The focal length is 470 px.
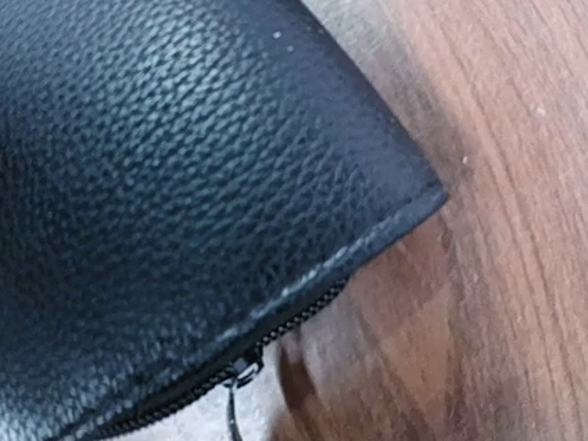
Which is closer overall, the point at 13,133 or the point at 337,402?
the point at 13,133

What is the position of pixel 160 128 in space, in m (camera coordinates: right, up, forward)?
(-0.022, 0.015, 0.074)

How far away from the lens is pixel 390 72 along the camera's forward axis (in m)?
0.094

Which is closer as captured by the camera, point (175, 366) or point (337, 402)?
point (175, 366)

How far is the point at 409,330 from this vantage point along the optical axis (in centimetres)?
9.4

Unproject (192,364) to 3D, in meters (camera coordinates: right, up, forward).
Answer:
(-0.015, -0.022, 0.068)

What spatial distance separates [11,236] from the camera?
0.071m

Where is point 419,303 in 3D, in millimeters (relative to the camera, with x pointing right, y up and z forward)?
(26, -17, 93)

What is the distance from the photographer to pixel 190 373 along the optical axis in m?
0.068

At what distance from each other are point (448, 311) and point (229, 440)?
0.192 feet

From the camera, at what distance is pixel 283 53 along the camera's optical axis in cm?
7.8

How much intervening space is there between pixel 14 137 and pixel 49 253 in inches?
0.93

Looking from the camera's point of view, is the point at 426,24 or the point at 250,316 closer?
the point at 250,316

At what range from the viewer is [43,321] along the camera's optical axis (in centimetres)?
6.9

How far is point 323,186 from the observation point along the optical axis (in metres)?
0.073

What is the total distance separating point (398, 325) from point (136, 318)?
53 mm

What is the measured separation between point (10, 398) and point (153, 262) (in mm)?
36

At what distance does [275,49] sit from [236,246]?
3.5 centimetres

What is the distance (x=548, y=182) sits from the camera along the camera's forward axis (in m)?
0.087

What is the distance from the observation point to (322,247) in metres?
0.071
